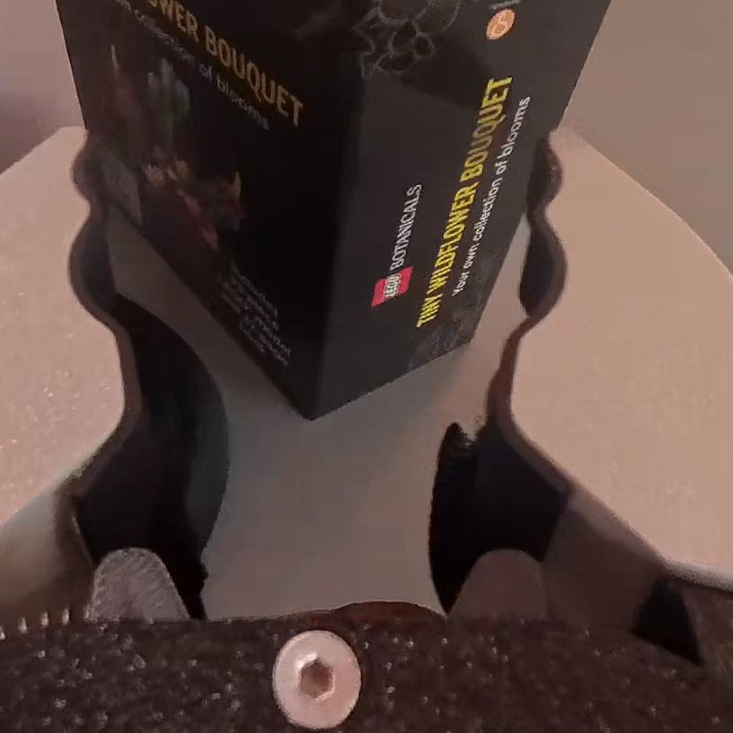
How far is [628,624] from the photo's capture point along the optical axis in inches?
2.93

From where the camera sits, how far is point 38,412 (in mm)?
75

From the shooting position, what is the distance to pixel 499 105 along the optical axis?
0.13 m

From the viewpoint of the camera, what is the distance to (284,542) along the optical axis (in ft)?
0.63

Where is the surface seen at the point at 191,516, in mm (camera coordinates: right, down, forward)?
(-40, 31, 179)

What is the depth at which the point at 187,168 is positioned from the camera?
0.556 feet

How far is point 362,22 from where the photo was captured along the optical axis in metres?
0.10

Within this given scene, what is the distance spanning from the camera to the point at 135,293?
21.9cm

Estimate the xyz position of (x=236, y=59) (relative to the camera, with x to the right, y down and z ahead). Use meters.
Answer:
(-0.024, -0.057, 0.125)

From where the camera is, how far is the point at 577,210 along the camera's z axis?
103 millimetres

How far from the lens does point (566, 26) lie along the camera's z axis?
12.2 cm
